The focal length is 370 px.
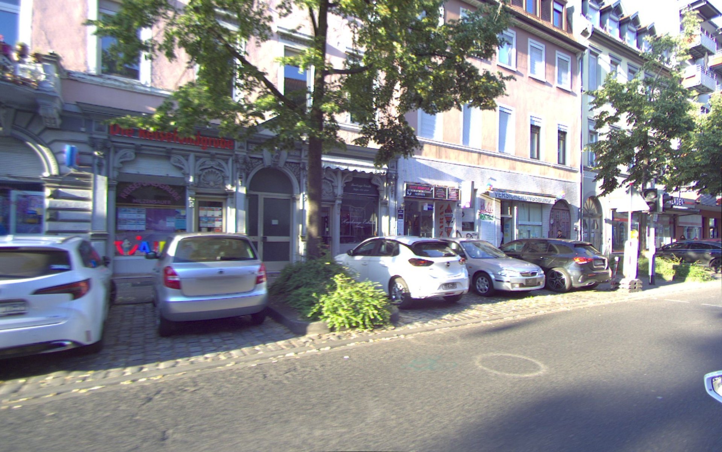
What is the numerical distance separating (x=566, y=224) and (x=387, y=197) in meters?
12.9

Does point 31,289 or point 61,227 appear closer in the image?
point 31,289

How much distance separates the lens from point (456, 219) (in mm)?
16558

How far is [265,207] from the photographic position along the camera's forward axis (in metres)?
12.5

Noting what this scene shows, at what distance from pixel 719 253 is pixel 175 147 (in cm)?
2268

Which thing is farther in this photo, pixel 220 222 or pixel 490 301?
pixel 220 222

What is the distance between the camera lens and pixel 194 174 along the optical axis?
11.1 meters

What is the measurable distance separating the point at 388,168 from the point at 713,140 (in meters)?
19.1

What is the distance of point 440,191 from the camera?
1594cm

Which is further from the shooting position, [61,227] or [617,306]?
[61,227]

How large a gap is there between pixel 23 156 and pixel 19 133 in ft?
1.90

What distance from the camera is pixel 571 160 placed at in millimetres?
21307

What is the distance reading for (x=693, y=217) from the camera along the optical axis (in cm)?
3017

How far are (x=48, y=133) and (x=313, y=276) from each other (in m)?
8.00

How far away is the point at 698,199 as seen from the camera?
1073 inches

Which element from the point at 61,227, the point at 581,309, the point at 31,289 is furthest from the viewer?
the point at 61,227

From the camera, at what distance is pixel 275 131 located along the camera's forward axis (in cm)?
703

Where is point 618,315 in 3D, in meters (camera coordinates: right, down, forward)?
(4.80, 1.57, 6.98)

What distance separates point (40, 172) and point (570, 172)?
77.0 ft

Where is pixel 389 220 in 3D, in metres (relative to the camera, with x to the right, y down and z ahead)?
(1.01, -0.33, 14.62)

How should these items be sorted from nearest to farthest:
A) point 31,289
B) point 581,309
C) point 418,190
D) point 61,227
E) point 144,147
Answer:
point 31,289 → point 581,309 → point 61,227 → point 144,147 → point 418,190

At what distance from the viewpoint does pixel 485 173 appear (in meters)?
17.5

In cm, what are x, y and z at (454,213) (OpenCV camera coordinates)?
(403, -66, 1649)
